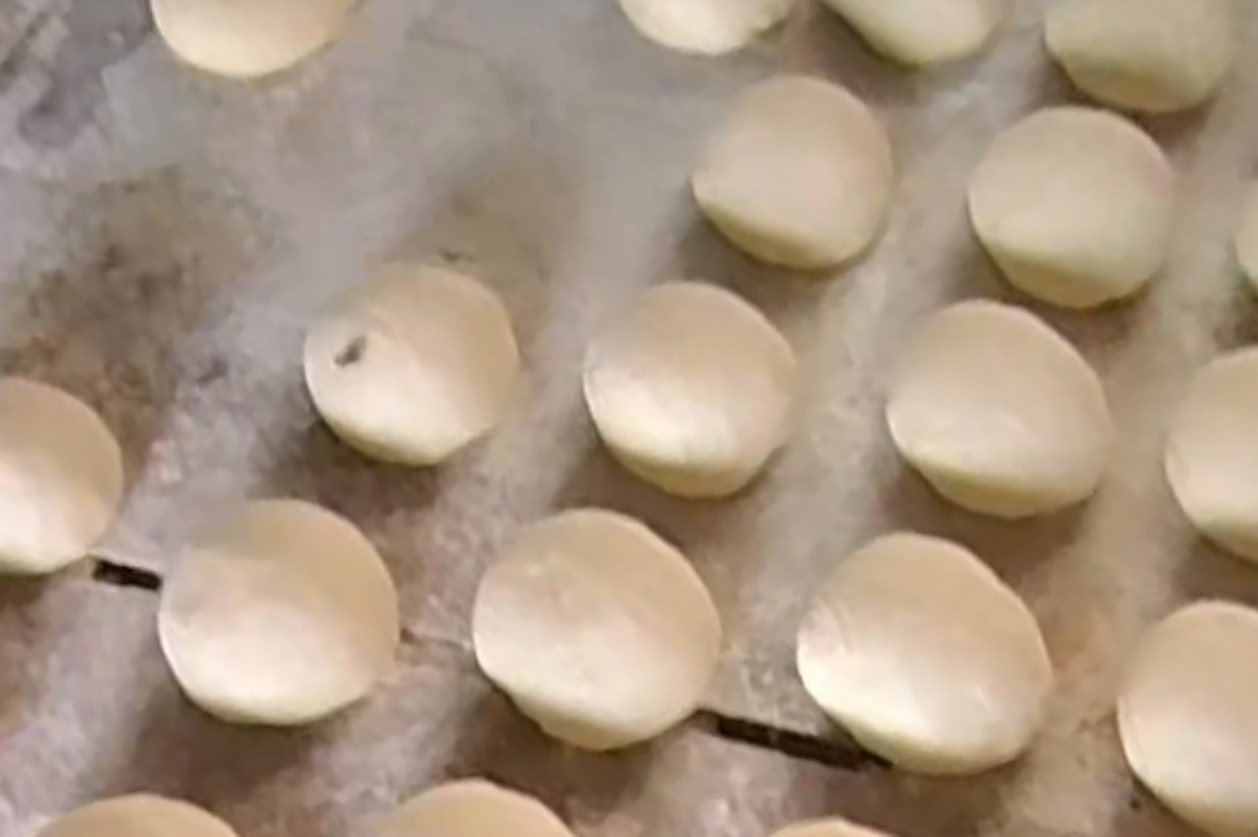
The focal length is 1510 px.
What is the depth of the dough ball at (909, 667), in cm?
40.9
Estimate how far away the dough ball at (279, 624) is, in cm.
42.3
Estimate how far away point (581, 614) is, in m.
0.40
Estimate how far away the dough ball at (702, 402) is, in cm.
45.0
